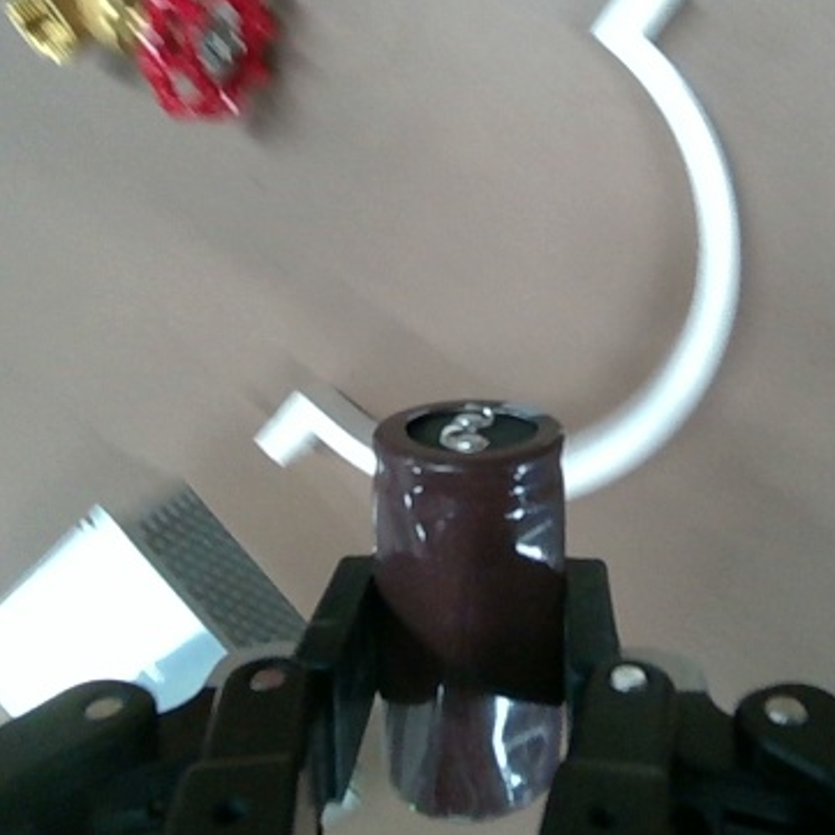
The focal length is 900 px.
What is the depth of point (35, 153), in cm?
32.3
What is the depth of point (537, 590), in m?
0.138
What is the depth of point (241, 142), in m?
0.304
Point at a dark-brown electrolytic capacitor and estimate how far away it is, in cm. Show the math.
Position in the image: (468, 482)
Opposite edges: (387, 610), (563, 610)
Apparent span = 563 − 387 = 176 px
True span ≈ 2.8 cm
Distance = focal length × true span ÷ apparent span = 900 × 2.8 ÷ 176 = 14.3 cm
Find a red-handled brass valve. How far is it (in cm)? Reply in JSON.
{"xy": [197, 26], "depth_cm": 25.6}
